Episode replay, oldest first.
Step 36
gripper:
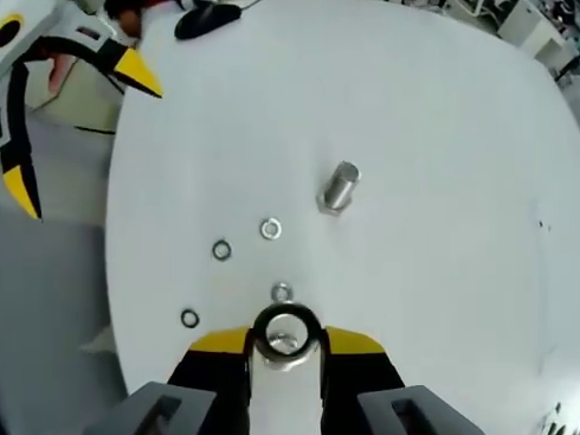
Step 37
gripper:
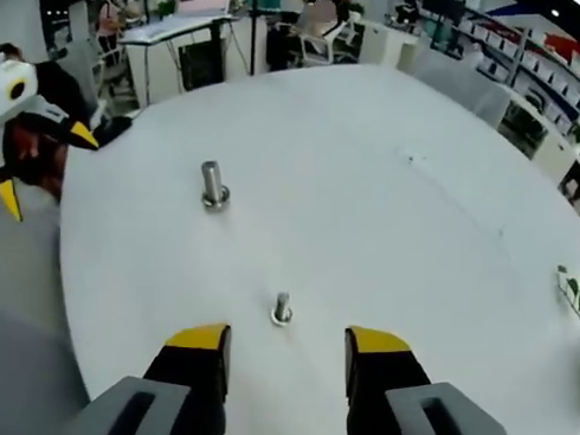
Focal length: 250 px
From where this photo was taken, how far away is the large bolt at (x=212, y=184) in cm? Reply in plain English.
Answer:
It's 28.4 centimeters away.
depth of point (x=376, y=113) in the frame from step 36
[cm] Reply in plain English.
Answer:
26.6 centimeters.
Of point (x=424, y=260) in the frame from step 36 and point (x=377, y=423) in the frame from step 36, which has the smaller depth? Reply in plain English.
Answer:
Point (x=377, y=423) in the frame from step 36 is the nearer one.
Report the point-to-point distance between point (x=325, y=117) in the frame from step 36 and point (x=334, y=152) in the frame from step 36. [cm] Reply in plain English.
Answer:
It's about 4.6 centimeters.
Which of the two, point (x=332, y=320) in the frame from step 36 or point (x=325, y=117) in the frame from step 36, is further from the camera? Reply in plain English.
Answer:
Point (x=325, y=117) in the frame from step 36 is further.
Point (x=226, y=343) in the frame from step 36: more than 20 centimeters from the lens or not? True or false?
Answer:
False
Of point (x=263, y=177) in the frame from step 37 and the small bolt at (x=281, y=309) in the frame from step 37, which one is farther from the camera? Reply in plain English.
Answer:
Point (x=263, y=177) in the frame from step 37 is further away.
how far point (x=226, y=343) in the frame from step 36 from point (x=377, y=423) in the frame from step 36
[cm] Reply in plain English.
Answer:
I get 6.1 centimeters.
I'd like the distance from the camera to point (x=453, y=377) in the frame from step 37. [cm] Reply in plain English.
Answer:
Looks like 19.0 centimeters.
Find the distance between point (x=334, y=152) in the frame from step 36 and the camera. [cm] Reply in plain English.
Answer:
Roughly 25.1 centimeters from the viewpoint.
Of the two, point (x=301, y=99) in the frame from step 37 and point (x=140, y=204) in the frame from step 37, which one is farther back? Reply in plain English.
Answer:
My answer is point (x=301, y=99) in the frame from step 37.
